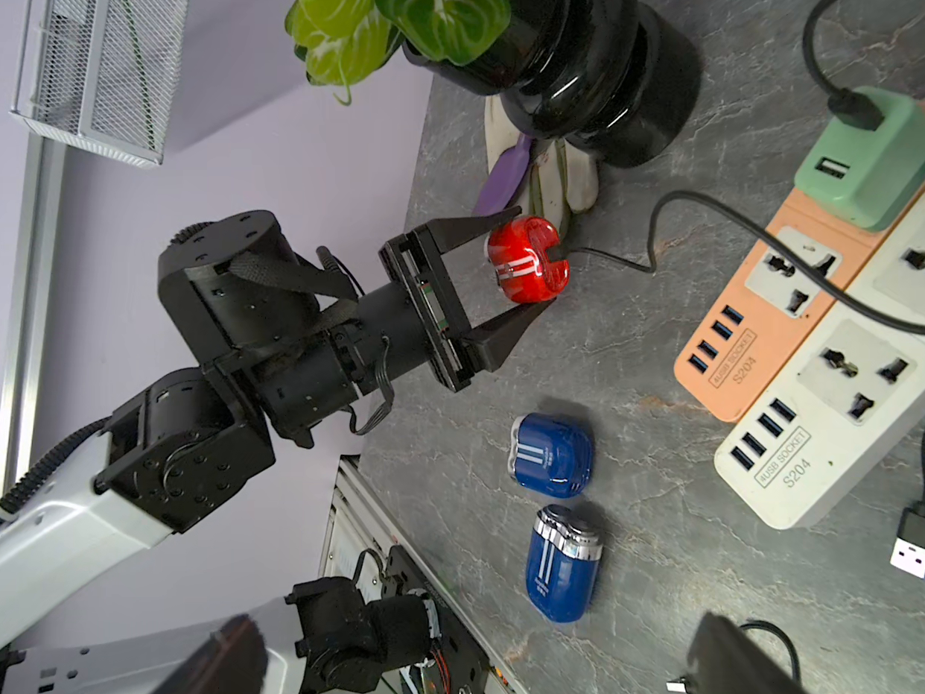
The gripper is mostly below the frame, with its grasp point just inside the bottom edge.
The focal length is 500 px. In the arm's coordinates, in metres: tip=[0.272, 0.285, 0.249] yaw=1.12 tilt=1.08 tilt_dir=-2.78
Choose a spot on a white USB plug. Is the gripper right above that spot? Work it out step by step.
White USB plug: pixel (914, 548)
Where the gripper would land: (887, 543)
Offset right in the image ≈ 0.010 m
Offset up in the image ≈ -0.001 m
Image right, in the arm's axes = (cos(yaw), sin(yaw)) = (cos(1.12), sin(1.12)) = (0.436, 0.900)
Image up, in the arm's axes = (-sin(yaw), cos(yaw)) = (-0.900, 0.436)
Move = offset right * image right + offset up * image up = 0.010 * (0.436, 0.900) + (-0.001) * (-0.900, 0.436) = (0.005, 0.009) m
Goal = tip + move = (0.272, 0.285) + (0.005, 0.009) = (0.277, 0.294) m
Distance to move = sqrt(0.005^2 + 0.009^2) = 0.010 m
Lined up (within 0.02 m)? 0.010 < 0.02, so yes
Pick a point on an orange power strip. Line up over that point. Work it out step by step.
Orange power strip: pixel (760, 301)
Where the gripper would land: (887, 543)
Offset right in the image ≈ -0.032 m
Offset up in the image ≈ 0.112 m
Image right, in the arm's axes = (cos(yaw), sin(yaw)) = (cos(1.12), sin(1.12)) = (0.436, 0.900)
Image up, in the arm's axes = (-sin(yaw), cos(yaw)) = (-0.900, 0.436)
Move = offset right * image right + offset up * image up = -0.032 * (0.436, 0.900) + 0.112 * (-0.900, 0.436) = (-0.115, 0.020) m
Goal = tip + move = (0.272, 0.285) + (-0.115, 0.020) = (0.157, 0.305) m
Distance to move = sqrt((-0.115)^2 + 0.020^2) = 0.117 m
Lined up to begin with (within 0.02 m)? 0.117 >= 0.02, so no
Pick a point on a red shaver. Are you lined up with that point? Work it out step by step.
Red shaver: pixel (527, 267)
Where the gripper would land: (887, 543)
Offset right in the image ≈ -0.153 m
Offset up in the image ≈ 0.155 m
Image right, in the arm's axes = (cos(yaw), sin(yaw)) = (cos(1.12), sin(1.12)) = (0.436, 0.900)
Image up, in the arm's axes = (-sin(yaw), cos(yaw)) = (-0.900, 0.436)
Move = offset right * image right + offset up * image up = -0.153 * (0.436, 0.900) + 0.155 * (-0.900, 0.436) = (-0.206, -0.070) m
Goal = tip + move = (0.272, 0.285) + (-0.206, -0.070) = (0.066, 0.215) m
Distance to move = sqrt((-0.206)^2 + (-0.070)^2) = 0.218 m
Lined up (within 0.02 m)? 0.218 >= 0.02, so no
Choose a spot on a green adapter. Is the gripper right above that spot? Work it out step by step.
Green adapter: pixel (869, 160)
Where the gripper would land: (887, 543)
Offset right in the image ≈ 0.030 m (measured parallel to the ground, though from here the point appears left of the landing spot)
Offset up in the image ≈ 0.141 m
Image right, in the arm's axes = (cos(yaw), sin(yaw)) = (cos(1.12), sin(1.12)) = (0.436, 0.900)
Image up, in the arm's axes = (-sin(yaw), cos(yaw)) = (-0.900, 0.436)
Move = offset right * image right + offset up * image up = 0.030 * (0.436, 0.900) + 0.141 * (-0.900, 0.436) = (-0.114, 0.088) m
Goal = tip + move = (0.272, 0.285) + (-0.114, 0.088) = (0.158, 0.373) m
Distance to move = sqrt((-0.114)^2 + 0.088^2) = 0.144 m
Lined up (within 0.02 m)? 0.144 >= 0.02, so no
